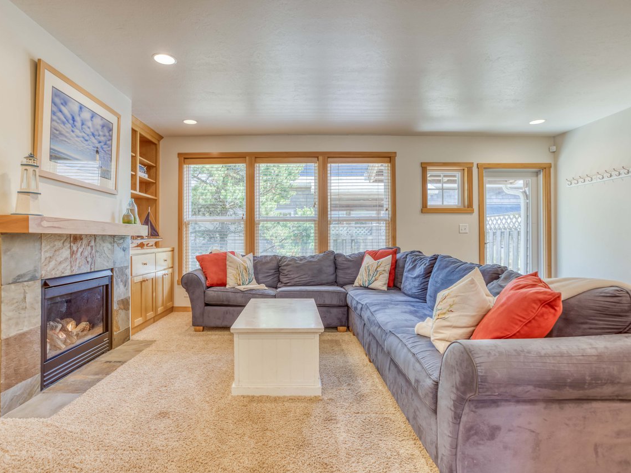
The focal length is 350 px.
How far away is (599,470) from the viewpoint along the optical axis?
1.30m

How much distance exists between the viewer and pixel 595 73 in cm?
295

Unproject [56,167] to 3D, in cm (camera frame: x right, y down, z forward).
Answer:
(-180, -48, 232)

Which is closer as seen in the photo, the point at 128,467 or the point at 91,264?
the point at 128,467

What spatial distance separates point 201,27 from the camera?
2.19 metres

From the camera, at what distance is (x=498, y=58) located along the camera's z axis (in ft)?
8.80

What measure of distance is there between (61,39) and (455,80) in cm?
306

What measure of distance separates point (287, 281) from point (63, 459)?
9.31 feet

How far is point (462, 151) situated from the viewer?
4.85 meters

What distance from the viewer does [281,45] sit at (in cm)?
242

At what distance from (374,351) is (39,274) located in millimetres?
2321

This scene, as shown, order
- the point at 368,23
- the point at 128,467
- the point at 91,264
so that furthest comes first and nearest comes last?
the point at 91,264 > the point at 368,23 > the point at 128,467

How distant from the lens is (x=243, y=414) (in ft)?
6.30

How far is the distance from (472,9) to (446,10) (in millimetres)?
150

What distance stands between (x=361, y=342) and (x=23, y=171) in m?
2.75

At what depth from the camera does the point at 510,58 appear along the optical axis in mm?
2677

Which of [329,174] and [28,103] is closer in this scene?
[28,103]

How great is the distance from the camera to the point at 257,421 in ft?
6.06

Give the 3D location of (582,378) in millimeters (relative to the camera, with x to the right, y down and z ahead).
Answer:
(924, 493, 1238)

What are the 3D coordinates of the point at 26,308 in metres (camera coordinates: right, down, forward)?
(-1.76, 0.44, 2.03)

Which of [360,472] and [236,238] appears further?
[236,238]

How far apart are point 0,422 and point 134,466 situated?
98cm

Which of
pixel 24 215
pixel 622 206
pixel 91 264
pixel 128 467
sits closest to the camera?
pixel 128 467
